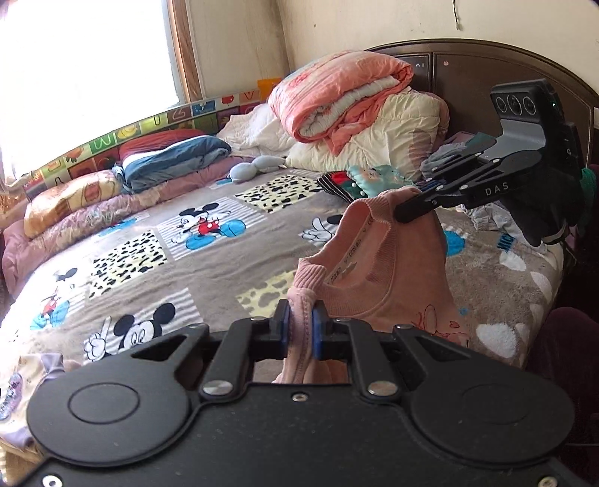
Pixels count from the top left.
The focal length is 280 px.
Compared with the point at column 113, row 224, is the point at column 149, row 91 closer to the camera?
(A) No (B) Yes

A

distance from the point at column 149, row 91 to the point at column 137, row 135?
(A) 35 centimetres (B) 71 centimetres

A

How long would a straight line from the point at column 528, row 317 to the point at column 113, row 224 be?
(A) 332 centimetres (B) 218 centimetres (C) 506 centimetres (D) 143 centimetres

D

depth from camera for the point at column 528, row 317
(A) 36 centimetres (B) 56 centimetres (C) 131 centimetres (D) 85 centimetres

A

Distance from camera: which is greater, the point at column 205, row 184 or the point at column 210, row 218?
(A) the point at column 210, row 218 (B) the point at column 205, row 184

B

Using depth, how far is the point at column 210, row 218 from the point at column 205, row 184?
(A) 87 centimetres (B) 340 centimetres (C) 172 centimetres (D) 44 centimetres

D

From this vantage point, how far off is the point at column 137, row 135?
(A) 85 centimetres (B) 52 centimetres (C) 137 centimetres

C

